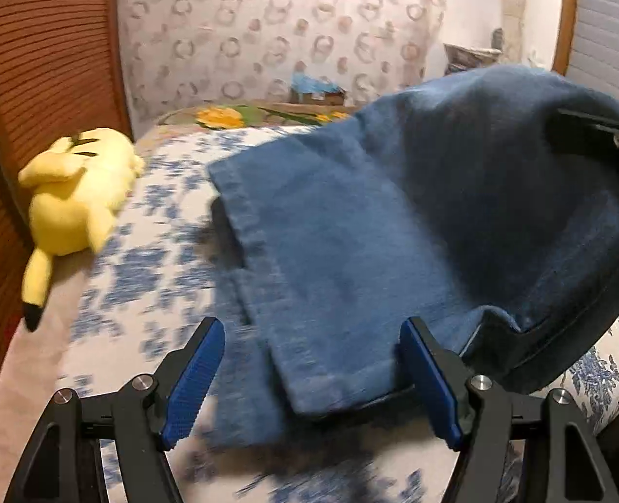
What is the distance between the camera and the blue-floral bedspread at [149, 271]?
I'd say 20.8 centimeters.
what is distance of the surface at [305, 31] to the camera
That's 154.2 centimeters.
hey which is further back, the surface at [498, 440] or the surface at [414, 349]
the surface at [414, 349]
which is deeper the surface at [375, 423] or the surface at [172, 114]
The surface at [172, 114] is further away.
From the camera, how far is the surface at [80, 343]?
It's 15.5 centimeters away.
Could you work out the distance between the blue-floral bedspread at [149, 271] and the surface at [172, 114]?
roughly 125.5 centimeters
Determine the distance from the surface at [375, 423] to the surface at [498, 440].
Estimated: 10.4 centimeters.
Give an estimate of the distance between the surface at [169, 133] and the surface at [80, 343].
I'd say 104.2 centimeters.
